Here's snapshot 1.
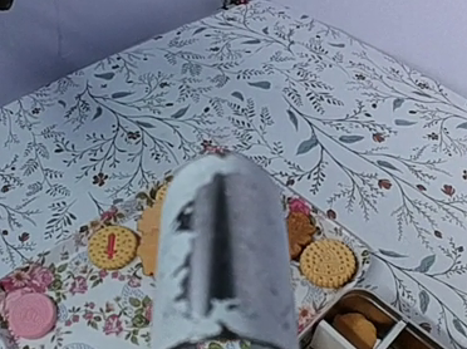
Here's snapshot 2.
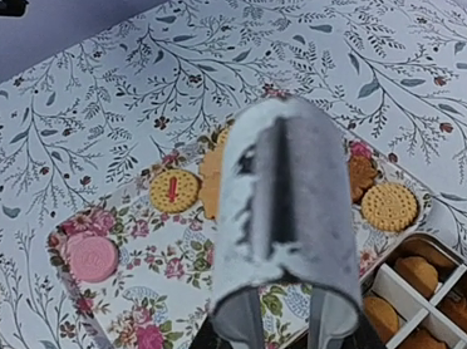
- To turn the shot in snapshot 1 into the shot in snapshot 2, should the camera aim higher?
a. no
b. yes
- a
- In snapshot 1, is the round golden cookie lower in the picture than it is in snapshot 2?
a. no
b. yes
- b
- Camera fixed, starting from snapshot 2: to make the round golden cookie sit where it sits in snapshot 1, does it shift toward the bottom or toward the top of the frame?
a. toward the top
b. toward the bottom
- b
